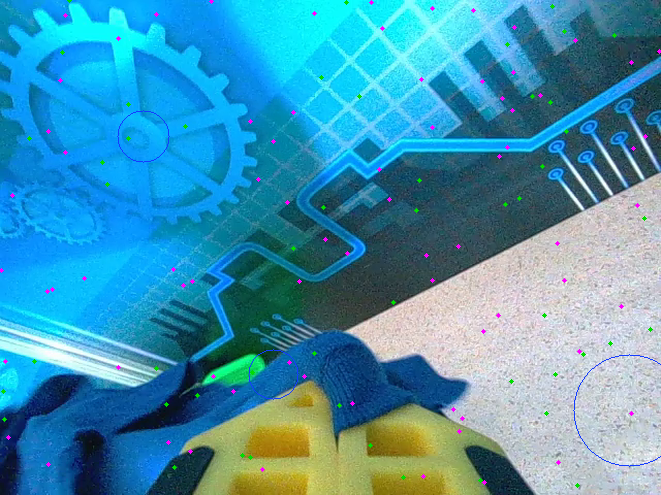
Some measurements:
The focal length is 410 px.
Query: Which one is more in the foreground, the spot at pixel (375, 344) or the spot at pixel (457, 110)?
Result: the spot at pixel (457, 110)
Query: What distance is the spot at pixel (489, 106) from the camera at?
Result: 43.6 cm
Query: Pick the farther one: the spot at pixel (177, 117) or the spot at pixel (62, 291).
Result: the spot at pixel (62, 291)
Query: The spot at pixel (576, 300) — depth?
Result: 49.4 cm
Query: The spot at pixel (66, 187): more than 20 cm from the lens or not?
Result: yes
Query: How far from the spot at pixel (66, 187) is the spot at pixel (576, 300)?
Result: 67.6 cm
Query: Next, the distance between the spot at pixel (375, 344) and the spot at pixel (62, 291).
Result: 57.2 cm
